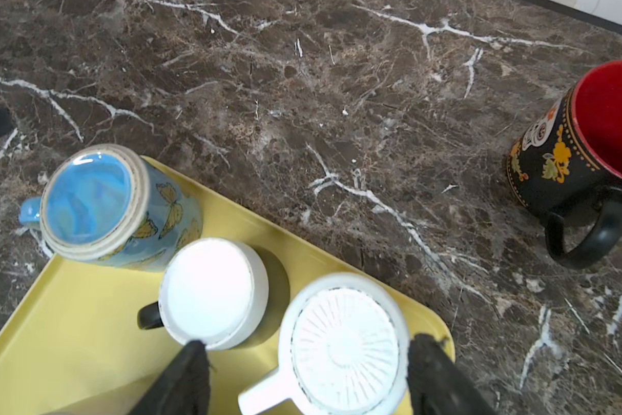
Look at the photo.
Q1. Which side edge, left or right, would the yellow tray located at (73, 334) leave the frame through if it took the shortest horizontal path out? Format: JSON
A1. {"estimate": "left"}

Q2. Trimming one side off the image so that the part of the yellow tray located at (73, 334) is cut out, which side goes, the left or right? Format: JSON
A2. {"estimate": "left"}

